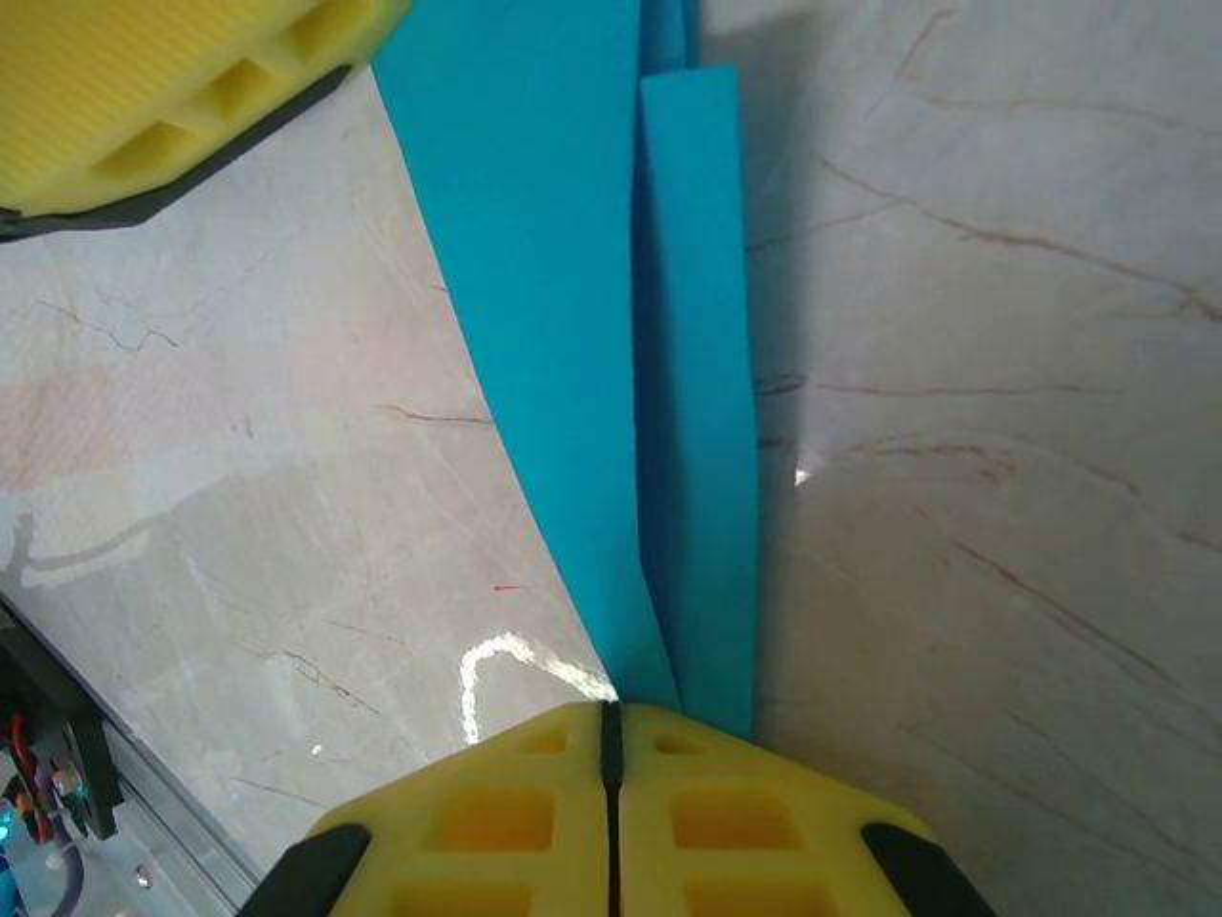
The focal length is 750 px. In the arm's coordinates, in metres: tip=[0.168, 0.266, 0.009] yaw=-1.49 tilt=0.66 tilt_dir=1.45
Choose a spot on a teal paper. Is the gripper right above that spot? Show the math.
Teal paper: at (510, 96)
Where the gripper would land: (631, 728)
Gap right in the picture ≈ -0.011 m
Gap up in the picture ≈ 0.074 m
Picture right, in the arm's axes = (cos(yaw), sin(yaw)) = (cos(-1.49), sin(-1.49)) = (0.081, -0.997)
Picture up, in the arm's axes = (-sin(yaw), cos(yaw)) = (0.997, 0.081)
Move = gap right × picture right + gap up × picture up = -0.011 × (0.081, -0.997) + 0.074 × (0.997, 0.081) = (0.073, 0.017) m
Goal = tip + move = (0.168, 0.266) + (0.073, 0.017) = (0.241, 0.283) m
Distance to move = √(0.073² + 0.017²) = 0.075 m
Lined up (within 0.02 m)? 0.075 ≥ 0.02, so no
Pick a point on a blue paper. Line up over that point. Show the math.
Blue paper: at (697, 459)
Where the gripper would land: (631, 728)
Gap right in the picture ≈ 0.011 m
Gap up in the picture ≈ 0.041 m
Picture right, in the arm's axes = (cos(yaw), sin(yaw)) = (cos(-1.49), sin(-1.49)) = (0.081, -0.997)
Picture up, in the arm's axes = (-sin(yaw), cos(yaw)) = (0.997, 0.081)
Move = gap right × picture right + gap up × picture up = 0.011 × (0.081, -0.997) + 0.041 × (0.997, 0.081) = (0.042, -0.008) m
Goal = tip + move = (0.168, 0.266) + (0.042, -0.008) = (0.210, 0.258) m
Distance to move = √(0.042² + (-0.008)²) = 0.043 m
Lined up already (within 0.02 m)? 0.043 ≥ 0.02, so no
